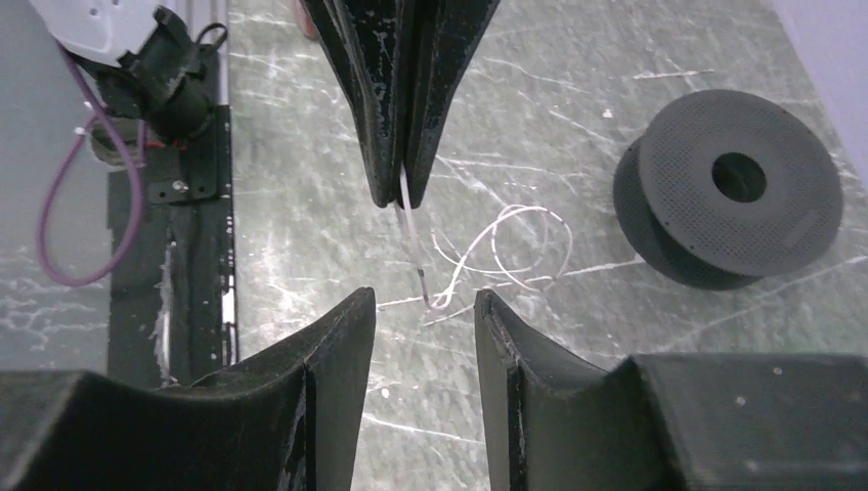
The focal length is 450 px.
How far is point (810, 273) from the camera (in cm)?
47.2
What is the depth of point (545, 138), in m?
0.51
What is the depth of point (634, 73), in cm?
54.3
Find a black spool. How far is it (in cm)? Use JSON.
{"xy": [764, 198], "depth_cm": 42.3}
